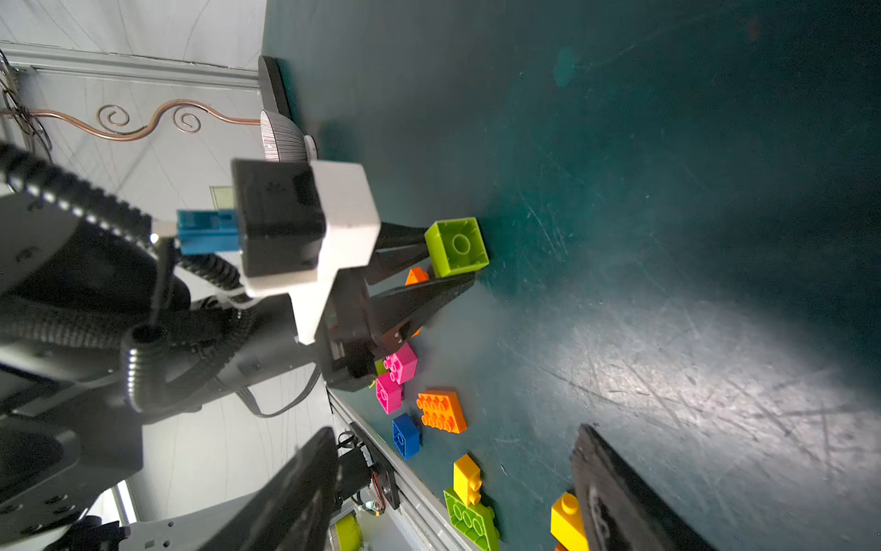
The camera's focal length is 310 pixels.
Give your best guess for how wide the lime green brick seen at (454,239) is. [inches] 1.4 inches.
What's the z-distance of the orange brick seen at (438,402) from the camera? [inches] 11.4 inches.
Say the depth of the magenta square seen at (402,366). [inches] 12.8 inches.
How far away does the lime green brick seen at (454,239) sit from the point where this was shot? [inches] 7.8 inches.
